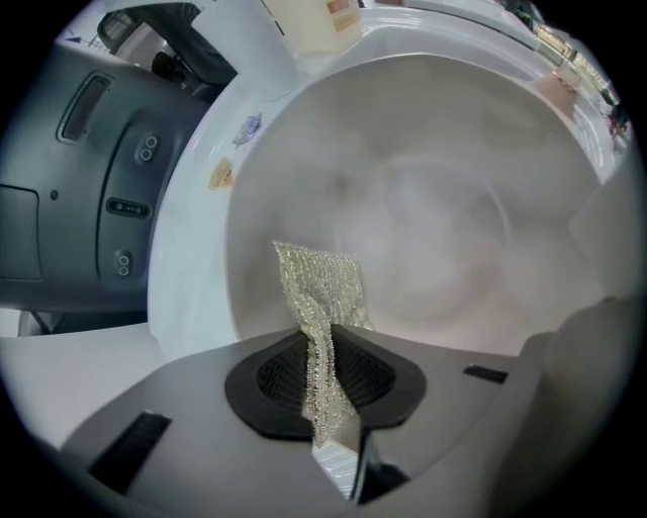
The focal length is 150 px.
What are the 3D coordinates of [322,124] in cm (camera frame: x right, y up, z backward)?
(0.1, 13.0, -12.5)

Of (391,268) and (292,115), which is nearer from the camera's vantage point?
(292,115)

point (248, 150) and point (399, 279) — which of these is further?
point (399, 279)

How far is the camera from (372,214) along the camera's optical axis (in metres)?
0.165

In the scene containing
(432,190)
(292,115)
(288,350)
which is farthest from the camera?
(432,190)

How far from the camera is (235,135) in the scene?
12.9 cm

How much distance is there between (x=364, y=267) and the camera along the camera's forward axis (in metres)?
0.171

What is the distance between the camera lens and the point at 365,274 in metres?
0.171

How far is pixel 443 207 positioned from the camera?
0.436 feet

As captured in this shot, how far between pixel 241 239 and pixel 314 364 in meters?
0.114

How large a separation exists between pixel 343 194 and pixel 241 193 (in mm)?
110

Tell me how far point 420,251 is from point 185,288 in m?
0.278

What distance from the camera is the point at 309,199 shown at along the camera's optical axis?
160mm

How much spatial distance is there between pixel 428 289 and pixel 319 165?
7.06 inches

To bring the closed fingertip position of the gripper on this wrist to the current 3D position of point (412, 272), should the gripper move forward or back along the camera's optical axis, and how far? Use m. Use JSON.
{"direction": "forward", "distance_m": 0.041}

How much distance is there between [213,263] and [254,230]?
2.30 inches

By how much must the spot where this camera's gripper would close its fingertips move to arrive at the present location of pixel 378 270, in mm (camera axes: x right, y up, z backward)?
(56, 35, -55)

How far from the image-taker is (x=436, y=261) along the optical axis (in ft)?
0.462

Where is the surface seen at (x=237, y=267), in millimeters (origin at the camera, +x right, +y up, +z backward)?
(-68, -10, -113)

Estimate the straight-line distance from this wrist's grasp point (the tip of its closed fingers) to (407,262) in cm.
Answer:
10.6

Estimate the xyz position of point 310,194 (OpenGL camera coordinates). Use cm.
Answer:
(-1.2, 6.5, -15.9)

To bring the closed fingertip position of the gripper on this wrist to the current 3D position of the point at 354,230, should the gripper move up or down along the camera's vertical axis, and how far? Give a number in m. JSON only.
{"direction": "up", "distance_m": 0.082}

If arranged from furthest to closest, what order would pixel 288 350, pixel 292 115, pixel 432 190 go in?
1. pixel 432 190
2. pixel 292 115
3. pixel 288 350

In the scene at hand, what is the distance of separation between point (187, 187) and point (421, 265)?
0.948 feet

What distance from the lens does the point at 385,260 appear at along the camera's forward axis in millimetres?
161

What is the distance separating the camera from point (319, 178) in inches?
6.12
